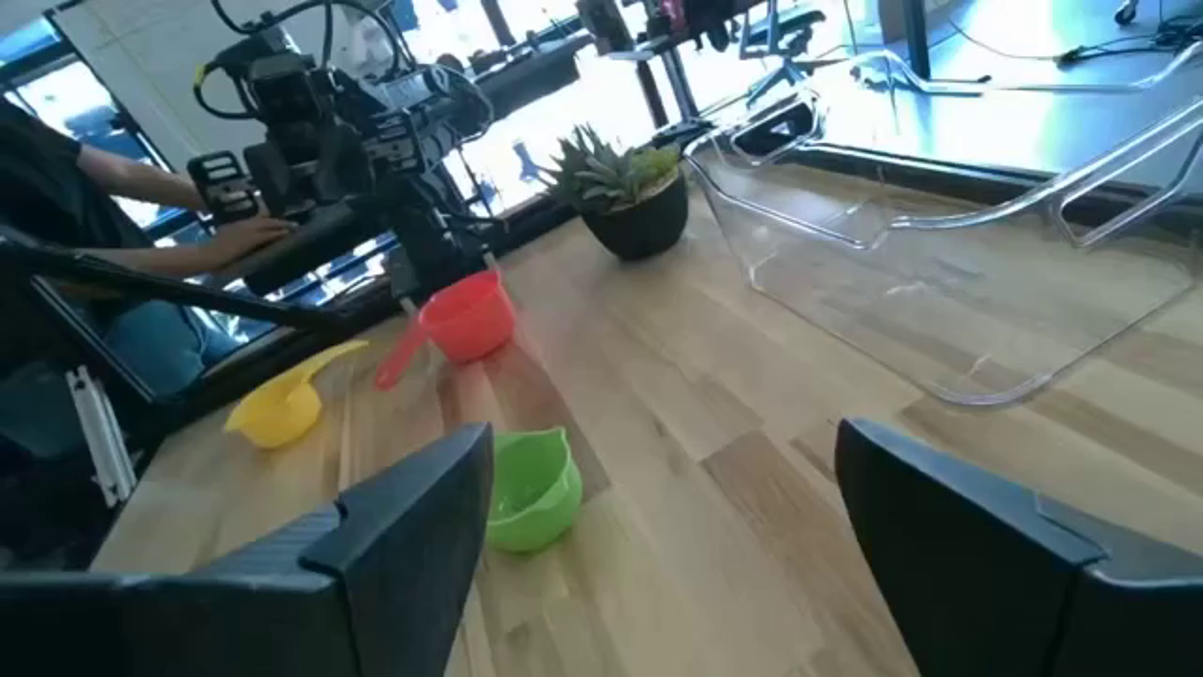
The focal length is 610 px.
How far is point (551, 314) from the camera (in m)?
0.550
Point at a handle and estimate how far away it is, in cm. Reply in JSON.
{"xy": [410, 341], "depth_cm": 55.3}
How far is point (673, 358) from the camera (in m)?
0.419
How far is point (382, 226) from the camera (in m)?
0.681
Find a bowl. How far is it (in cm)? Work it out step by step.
Pixel: (536, 472)
Endpoints: (534, 433), (534, 550)
Size in pixels = 550 - 433 = 117 px
Physical size ≈ 6.6 cm
Depth = focal length * physical size / size in pixels = 610 * 6.6 / 117 = 34.4 cm
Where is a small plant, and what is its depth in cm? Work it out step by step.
Pixel: (604, 179)
Endpoints: (555, 162), (661, 186)
Size in pixels = sqrt((661 - 555)^2 + (186 - 162)^2) = 109 px
Physical size ≈ 10.0 cm
Depth = focal length * physical size / size in pixels = 610 * 10.0 / 109 = 56.0 cm
